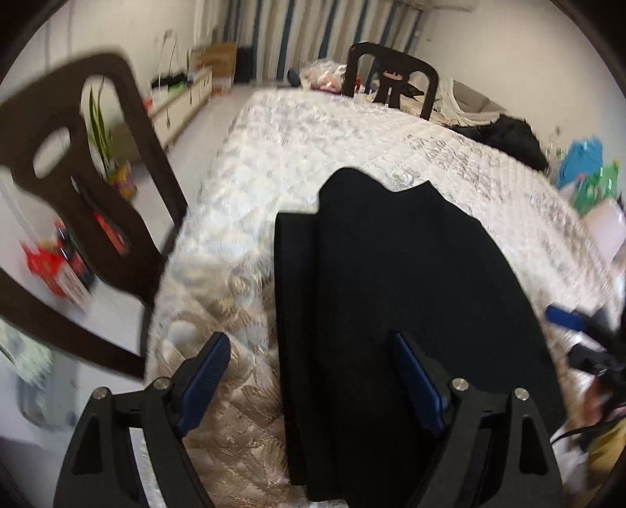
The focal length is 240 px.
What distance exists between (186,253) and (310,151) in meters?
0.18

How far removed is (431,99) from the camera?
0.69 metres

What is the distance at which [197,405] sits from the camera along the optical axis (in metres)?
0.07

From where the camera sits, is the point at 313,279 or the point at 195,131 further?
the point at 195,131

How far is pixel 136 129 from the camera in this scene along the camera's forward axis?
27.4 cm

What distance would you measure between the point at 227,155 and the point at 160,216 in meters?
1.10

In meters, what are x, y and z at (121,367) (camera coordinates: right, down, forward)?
(-0.242, 0.127, 0.220)

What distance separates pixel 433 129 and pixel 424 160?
0.781 feet

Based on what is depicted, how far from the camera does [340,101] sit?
0.40m

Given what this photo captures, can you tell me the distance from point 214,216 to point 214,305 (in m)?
0.07

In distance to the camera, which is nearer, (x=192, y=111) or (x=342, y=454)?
(x=342, y=454)

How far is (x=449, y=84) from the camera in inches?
73.48

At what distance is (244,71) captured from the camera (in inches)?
94.95

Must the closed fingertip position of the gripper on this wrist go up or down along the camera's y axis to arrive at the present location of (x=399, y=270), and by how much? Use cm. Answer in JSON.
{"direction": "up", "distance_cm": 3.4}

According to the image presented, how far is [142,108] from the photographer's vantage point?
0.26m

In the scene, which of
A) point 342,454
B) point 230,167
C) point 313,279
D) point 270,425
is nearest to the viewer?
point 342,454

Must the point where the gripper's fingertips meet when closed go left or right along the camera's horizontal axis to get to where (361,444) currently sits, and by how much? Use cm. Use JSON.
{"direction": "right", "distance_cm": 2.4}

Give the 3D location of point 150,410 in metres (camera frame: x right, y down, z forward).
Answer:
(-0.050, 0.045, 0.054)

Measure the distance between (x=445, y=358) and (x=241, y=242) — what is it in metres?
0.15

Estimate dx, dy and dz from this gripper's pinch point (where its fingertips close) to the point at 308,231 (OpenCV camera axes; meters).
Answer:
(0.000, -0.059, 0.025)

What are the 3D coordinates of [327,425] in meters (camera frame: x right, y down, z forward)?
(0.008, 0.071, 0.092)

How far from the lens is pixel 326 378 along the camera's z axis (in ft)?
0.33

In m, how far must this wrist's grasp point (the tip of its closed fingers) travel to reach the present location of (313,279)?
0.03

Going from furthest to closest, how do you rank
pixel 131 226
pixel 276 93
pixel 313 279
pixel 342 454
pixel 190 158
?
pixel 190 158, pixel 276 93, pixel 131 226, pixel 313 279, pixel 342 454

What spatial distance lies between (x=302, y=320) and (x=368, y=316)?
34mm

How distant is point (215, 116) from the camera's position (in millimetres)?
1827

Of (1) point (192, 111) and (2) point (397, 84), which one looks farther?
(1) point (192, 111)
